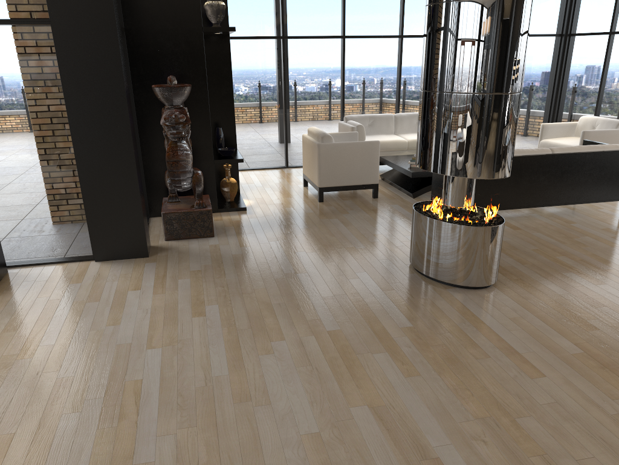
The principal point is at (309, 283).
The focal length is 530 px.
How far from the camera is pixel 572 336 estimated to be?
355cm

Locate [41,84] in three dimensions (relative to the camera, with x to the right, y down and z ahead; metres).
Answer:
(-2.24, -1.66, 4.45)

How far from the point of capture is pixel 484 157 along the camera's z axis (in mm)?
3864

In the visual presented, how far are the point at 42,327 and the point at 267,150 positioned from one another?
592 centimetres

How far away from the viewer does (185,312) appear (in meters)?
3.99

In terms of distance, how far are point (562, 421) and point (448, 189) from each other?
2142mm

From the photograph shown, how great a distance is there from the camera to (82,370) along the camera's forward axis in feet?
10.7

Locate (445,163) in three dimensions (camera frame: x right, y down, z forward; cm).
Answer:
(103, -91, 405)

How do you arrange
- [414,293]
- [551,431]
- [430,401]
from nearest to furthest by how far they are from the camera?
[551,431] < [430,401] < [414,293]

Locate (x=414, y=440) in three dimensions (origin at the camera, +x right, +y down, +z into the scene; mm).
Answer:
(518, 768, 2618)

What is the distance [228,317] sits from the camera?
3.89 m

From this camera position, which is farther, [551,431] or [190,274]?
[190,274]

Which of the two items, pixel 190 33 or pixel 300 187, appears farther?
pixel 300 187

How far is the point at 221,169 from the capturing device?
7121 millimetres

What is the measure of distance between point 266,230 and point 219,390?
9.96 ft

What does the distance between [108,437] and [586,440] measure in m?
2.36

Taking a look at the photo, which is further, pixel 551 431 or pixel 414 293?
pixel 414 293

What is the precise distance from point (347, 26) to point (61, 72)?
18.0 ft

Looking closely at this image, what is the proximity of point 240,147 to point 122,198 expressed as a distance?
4338mm

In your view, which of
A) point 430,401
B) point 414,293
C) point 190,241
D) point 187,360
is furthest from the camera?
point 190,241

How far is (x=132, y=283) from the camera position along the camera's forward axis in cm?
452

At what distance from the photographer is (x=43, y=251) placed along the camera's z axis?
4.97m

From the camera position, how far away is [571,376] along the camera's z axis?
3113 millimetres
